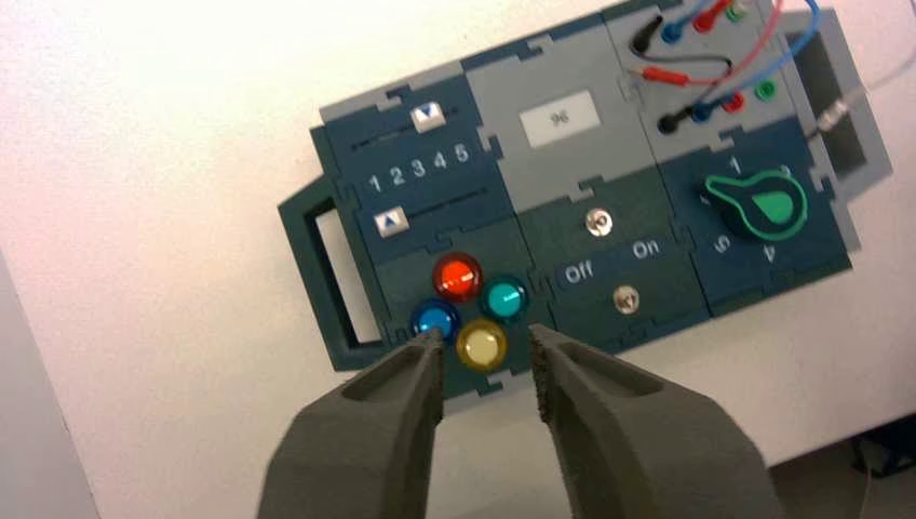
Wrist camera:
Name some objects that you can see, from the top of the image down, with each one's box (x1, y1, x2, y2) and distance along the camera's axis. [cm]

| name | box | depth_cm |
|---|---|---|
| blue cable | [661, 0, 712, 43] | 30.5 |
| black cable | [629, 15, 733, 134] | 30.5 |

